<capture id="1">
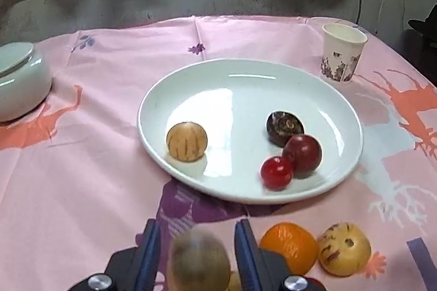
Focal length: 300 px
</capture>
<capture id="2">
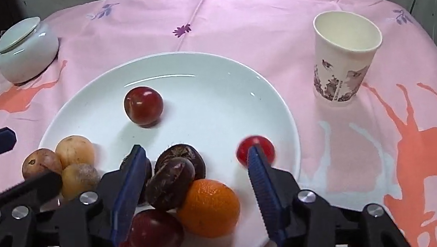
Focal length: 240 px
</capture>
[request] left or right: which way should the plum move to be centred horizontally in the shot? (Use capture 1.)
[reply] left
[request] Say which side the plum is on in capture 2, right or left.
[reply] left
